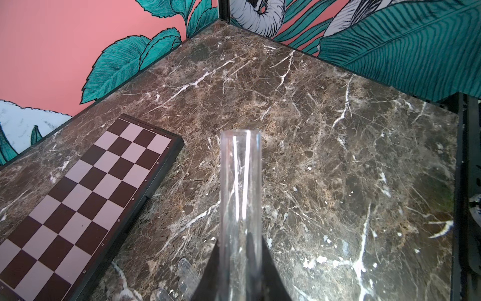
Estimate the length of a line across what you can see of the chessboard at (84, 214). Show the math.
Actual span: about 14.5 cm
Edges: (49, 191), (123, 240)
Span in pixels = sqrt((123 - 49)^2 + (240 - 191)^2) = 89 px
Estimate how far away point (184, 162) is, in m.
0.330
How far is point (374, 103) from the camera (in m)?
0.409
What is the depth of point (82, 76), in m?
0.393
